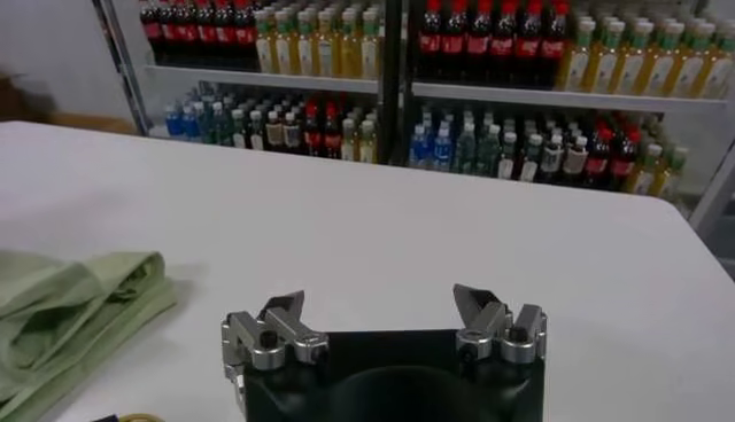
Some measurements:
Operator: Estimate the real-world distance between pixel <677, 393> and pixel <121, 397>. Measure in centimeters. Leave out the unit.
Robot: 43.2
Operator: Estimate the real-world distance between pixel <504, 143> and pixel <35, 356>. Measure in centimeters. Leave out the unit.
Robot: 122.9
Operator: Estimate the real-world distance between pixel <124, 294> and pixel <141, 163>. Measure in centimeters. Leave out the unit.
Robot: 30.9
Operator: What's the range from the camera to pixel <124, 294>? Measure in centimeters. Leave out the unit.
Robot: 35.5
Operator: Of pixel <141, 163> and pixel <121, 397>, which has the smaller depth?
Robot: pixel <121, 397>
